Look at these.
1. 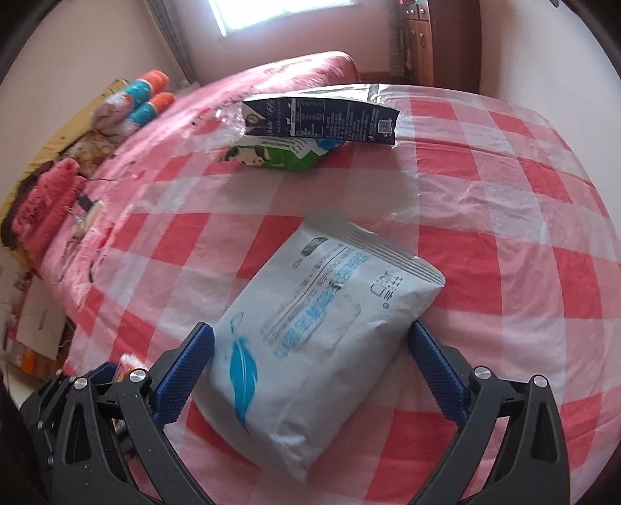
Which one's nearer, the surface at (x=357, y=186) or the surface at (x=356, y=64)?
the surface at (x=357, y=186)
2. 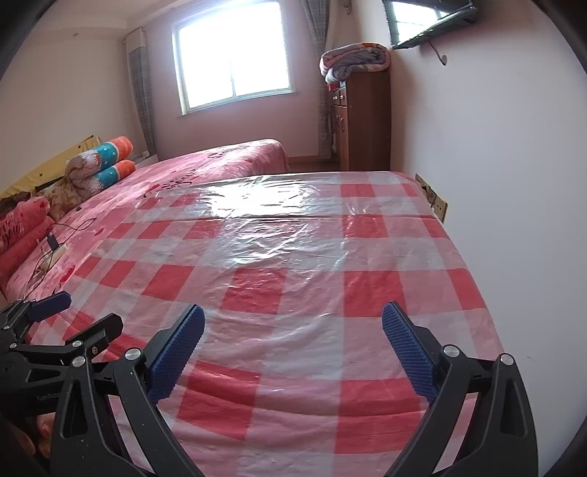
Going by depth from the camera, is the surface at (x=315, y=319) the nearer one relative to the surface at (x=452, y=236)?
yep
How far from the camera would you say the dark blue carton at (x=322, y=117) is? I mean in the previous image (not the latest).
171 millimetres
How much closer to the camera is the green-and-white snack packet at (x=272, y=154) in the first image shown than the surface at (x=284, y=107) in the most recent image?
2024 millimetres
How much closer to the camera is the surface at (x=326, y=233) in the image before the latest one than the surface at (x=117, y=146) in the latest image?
1331 millimetres
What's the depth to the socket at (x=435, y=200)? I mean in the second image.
854 millimetres
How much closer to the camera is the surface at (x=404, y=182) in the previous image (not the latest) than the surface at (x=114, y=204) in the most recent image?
721 millimetres
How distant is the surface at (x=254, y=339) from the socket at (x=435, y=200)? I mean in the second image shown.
982 millimetres
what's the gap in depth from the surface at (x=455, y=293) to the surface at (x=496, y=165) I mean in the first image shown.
41 millimetres
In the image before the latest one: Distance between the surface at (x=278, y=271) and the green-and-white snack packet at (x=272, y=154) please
116 millimetres
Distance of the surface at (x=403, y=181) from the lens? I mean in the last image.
387 millimetres
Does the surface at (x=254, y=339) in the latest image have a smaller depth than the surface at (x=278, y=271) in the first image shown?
nope
